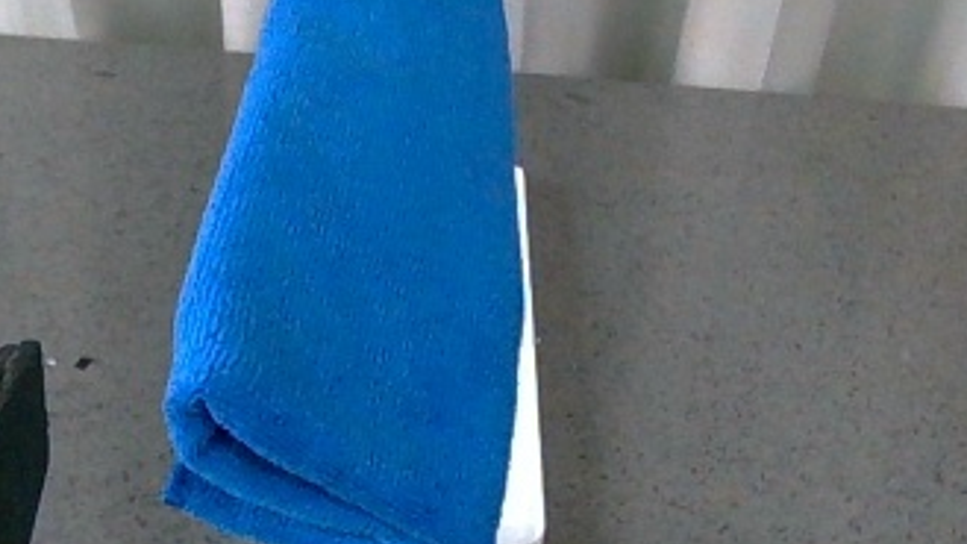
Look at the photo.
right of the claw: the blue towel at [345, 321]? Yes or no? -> No
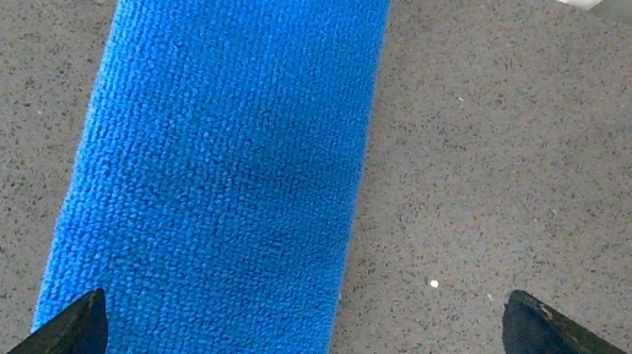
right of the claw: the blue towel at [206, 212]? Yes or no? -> No
